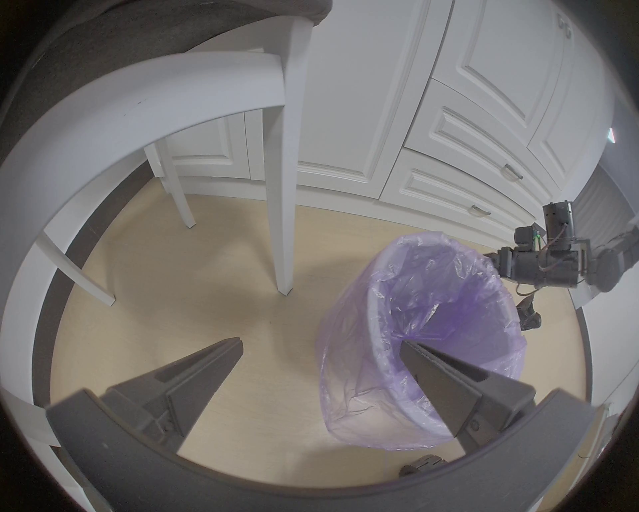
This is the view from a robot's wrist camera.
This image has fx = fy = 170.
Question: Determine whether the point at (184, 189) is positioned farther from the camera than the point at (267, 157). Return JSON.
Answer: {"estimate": true}

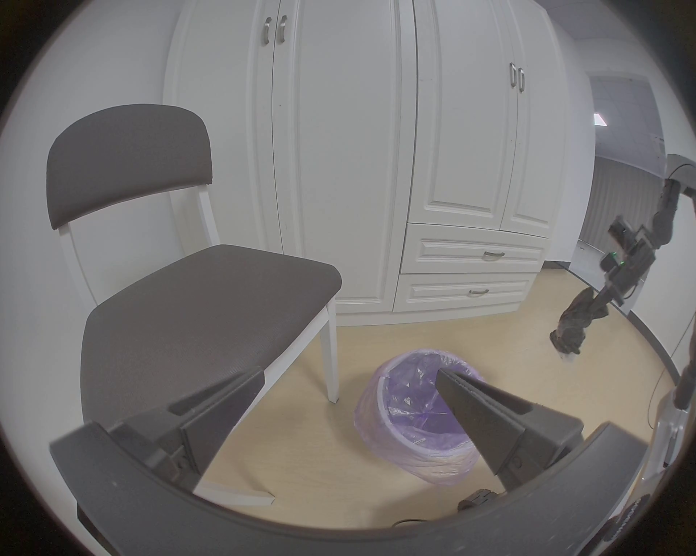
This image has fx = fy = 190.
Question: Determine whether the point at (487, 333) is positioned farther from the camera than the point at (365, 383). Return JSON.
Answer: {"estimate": true}

